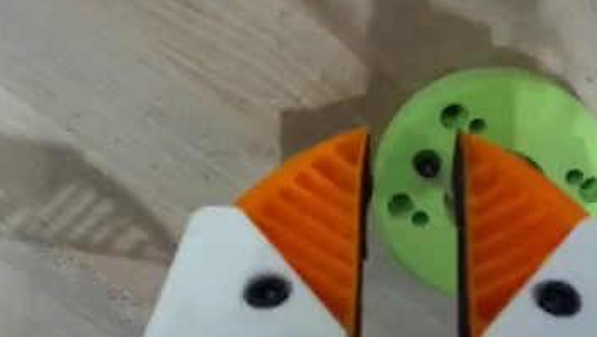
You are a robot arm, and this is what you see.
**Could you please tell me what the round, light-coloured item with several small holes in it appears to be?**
It appears to be a flat green disc, perhaps a plastic part, though its exact purpose isn't clear.

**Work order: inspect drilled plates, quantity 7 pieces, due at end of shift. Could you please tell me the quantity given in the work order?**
7 pieces

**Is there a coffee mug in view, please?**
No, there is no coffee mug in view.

**between the point at x=108, y=232 and the green disc located at x=531, y=143 which is further from camera**
The point at x=108, y=232.

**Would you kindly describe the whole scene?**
Two gripper fingers with ribbed orange parts and white bases reach in from the bottom of the view. A green disc with several holes lies partly behind them on a pale, wood-grained surface. Shadows fall across the surface.

